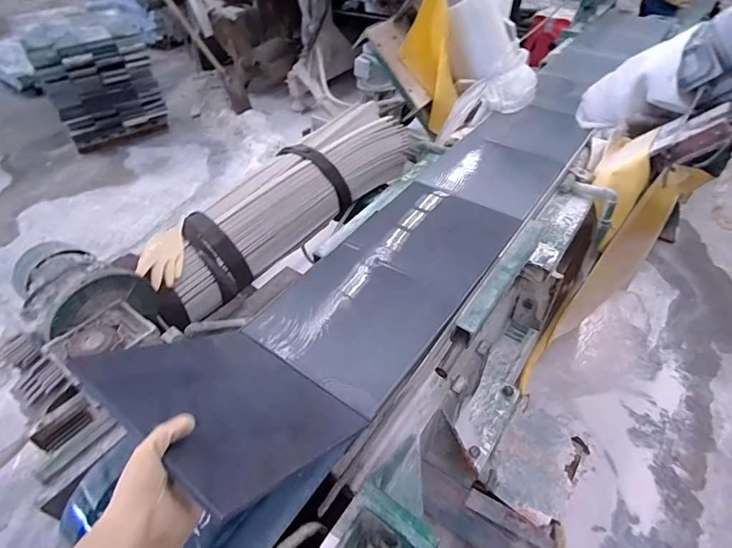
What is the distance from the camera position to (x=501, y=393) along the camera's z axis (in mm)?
1052

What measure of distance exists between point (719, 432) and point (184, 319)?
1.63 meters

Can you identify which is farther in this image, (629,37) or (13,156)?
(13,156)

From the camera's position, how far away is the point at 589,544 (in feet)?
3.86

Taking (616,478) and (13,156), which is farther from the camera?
(13,156)

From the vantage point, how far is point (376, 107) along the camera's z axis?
4.384 ft

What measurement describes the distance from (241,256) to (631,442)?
4.343 feet

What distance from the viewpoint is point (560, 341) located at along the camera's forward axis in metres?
1.59

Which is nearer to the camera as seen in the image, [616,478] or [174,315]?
[174,315]

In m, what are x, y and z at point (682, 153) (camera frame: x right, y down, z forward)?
(0.747, -0.285, 1.008)

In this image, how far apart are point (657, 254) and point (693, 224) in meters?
0.29

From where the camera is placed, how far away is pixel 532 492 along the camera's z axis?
0.93 metres

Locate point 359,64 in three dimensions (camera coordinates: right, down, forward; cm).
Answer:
(-3.2, -102.1, 207.4)

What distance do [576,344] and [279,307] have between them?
122.4cm

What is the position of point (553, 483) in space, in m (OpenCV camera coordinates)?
(0.414, 0.464, 0.941)

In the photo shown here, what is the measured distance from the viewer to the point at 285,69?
8.686 ft

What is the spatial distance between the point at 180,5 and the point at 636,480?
9.806 ft

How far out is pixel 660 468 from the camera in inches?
51.09

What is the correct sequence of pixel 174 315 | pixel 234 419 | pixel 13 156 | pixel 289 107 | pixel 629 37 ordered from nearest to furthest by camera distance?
pixel 234 419
pixel 174 315
pixel 629 37
pixel 13 156
pixel 289 107

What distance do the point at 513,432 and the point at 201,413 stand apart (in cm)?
76.3

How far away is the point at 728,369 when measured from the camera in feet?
4.89

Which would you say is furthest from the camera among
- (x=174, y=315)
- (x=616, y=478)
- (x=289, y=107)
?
(x=289, y=107)

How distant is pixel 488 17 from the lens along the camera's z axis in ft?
4.27
